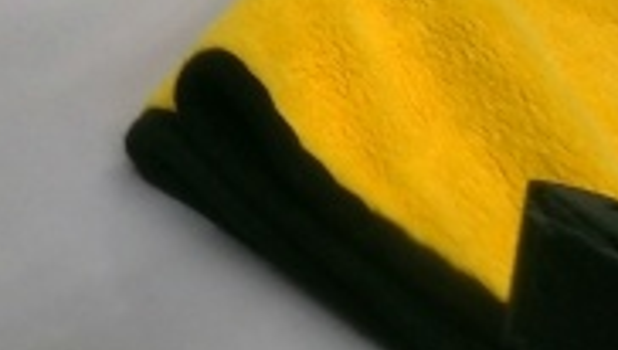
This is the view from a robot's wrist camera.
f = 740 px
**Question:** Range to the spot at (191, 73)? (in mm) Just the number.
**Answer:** 174

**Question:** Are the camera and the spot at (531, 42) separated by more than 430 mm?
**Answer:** nope

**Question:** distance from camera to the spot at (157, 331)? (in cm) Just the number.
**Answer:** 14.2

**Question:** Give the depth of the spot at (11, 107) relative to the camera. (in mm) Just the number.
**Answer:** 157

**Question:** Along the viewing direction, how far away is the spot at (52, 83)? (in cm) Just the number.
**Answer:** 16.5

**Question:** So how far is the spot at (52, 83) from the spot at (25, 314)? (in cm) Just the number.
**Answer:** 5.8

